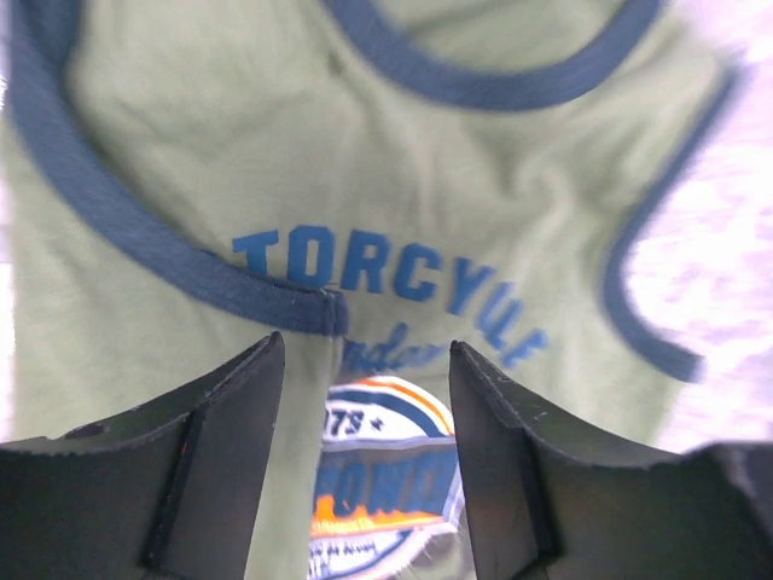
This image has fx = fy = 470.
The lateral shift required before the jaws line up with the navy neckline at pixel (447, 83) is 1.2 in right.
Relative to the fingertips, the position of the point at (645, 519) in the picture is lower.
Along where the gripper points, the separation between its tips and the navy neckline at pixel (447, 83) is 4.4 in.
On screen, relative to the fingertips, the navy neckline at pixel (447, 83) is higher.
